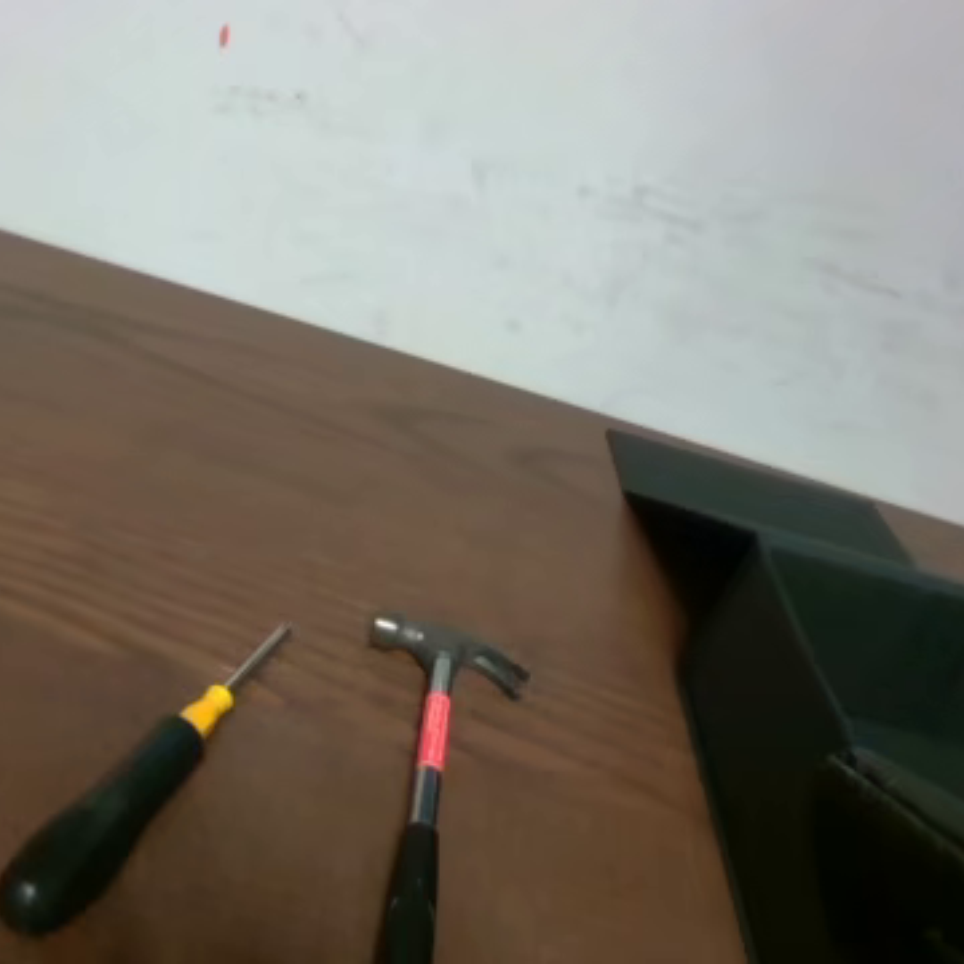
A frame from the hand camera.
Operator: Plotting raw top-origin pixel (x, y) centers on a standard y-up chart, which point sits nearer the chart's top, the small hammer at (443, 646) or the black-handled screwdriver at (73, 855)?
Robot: The black-handled screwdriver
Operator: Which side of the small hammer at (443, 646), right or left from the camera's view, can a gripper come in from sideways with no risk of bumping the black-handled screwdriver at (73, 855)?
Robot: Right
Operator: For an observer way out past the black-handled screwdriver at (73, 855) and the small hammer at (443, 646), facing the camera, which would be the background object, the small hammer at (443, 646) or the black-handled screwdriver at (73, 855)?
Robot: The black-handled screwdriver
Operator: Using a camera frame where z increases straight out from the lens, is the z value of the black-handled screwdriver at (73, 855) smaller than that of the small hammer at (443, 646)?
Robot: Yes
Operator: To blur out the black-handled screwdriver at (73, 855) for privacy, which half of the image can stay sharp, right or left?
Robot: Right
